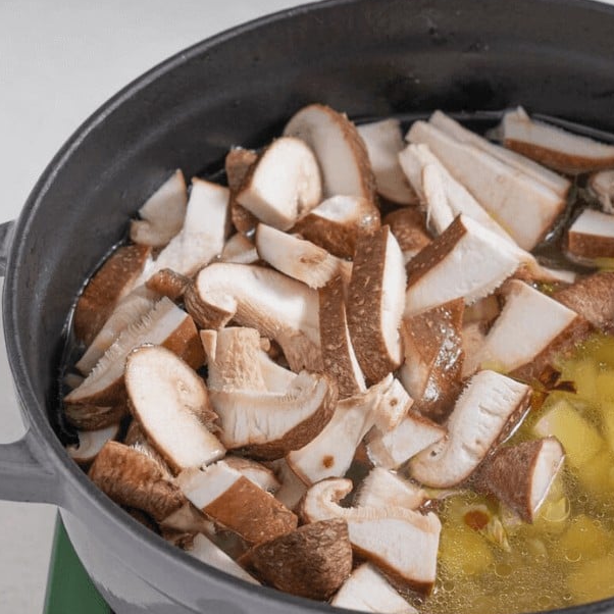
- whether point (300,471) is farther from the viewer than point (243,117)
- No.
- Estimate the camera's range to the sliced mushroom near (497,186). A rough figure will do.
- 64 cm.
- Given 100 cm, is the brown mushroom cap near (377,304) nearer the camera than that?
- Yes.
- I'd like to know the distance between the sliced mushroom near (497,186) and point (243,117). A rough figure will do.
- 9 cm.
- Work out how far point (217,192) is from the camera's viewpoint. A rough figure will do.
- 64 cm.
- What distance is point (501,400) from the camera at? A rough figure will do.
- 58 cm.
